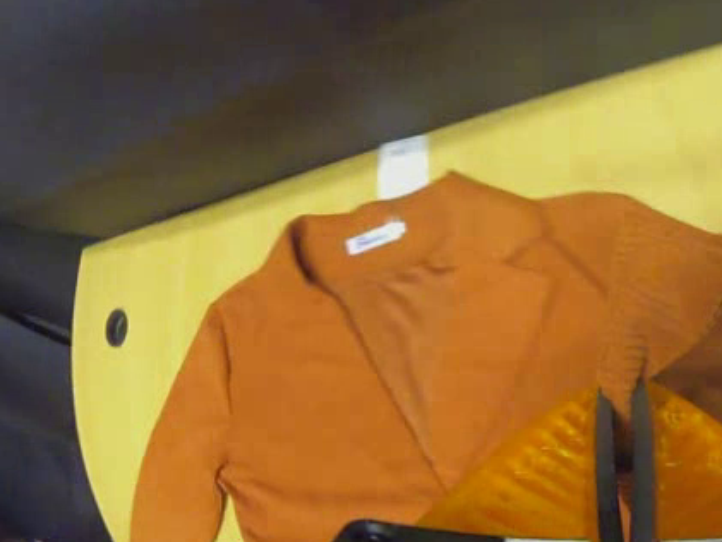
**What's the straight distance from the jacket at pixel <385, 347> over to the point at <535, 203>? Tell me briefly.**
Straight-line distance, the jacket at pixel <385, 347> to the point at <535, 203>: 16.6 centimetres.

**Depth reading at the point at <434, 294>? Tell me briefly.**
The z-distance from the camera to the point at <434, 294> is 41.6 centimetres.

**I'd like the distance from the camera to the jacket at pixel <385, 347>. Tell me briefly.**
The range from the camera to the jacket at pixel <385, 347> is 41.2 centimetres.

